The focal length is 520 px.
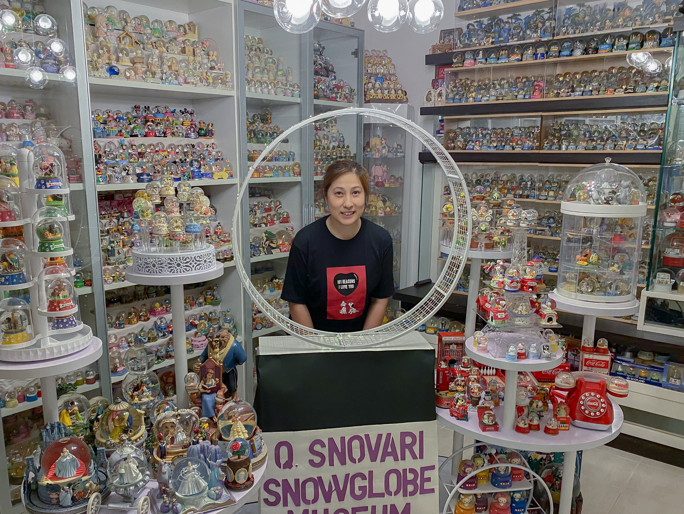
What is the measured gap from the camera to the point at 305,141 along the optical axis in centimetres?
377

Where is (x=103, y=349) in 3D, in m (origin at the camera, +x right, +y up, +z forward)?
(-1.17, -0.45, 2.54)

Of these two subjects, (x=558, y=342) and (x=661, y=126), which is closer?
(x=558, y=342)

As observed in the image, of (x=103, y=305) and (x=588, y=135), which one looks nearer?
(x=103, y=305)

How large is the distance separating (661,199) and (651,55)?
946 mm

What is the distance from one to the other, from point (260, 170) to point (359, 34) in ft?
4.75

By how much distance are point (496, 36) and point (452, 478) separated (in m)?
3.06

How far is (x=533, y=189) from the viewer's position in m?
3.80

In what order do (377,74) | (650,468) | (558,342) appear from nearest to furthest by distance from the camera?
(558,342) → (650,468) → (377,74)

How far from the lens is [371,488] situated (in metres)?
1.66

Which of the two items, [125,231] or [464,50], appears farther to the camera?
[464,50]

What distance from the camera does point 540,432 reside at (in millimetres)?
1733

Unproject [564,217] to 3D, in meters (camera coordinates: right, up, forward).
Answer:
(0.98, 0.17, 2.29)

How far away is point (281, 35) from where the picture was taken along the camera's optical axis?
3.59 metres

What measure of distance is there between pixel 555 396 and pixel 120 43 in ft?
8.88

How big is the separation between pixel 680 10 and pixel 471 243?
5.25 ft

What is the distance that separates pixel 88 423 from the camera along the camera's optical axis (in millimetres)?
1567

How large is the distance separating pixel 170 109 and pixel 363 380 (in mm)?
2427

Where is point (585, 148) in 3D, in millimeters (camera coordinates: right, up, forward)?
(1629, 723, 3471)

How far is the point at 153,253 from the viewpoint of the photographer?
69.4 inches

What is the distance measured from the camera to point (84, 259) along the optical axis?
8.19ft

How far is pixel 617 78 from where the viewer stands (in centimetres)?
333

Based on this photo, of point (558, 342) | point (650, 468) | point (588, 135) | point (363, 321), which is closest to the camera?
point (558, 342)
